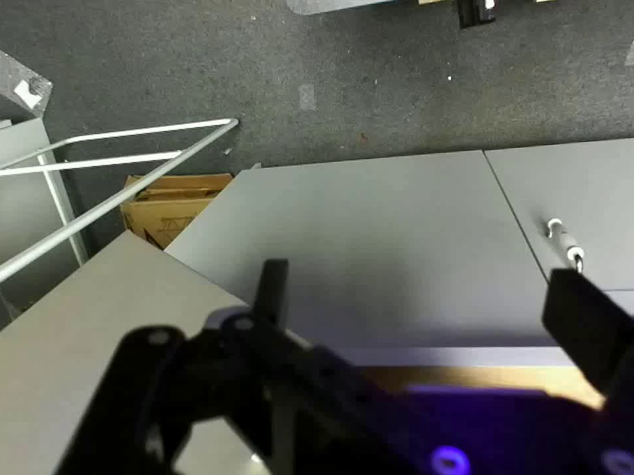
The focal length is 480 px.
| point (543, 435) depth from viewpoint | 8.5 centimeters. |
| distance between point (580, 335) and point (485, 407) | 6.3 centimeters. |
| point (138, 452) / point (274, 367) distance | 2.8 centimeters. |
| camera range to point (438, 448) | 7.1 centimeters. |
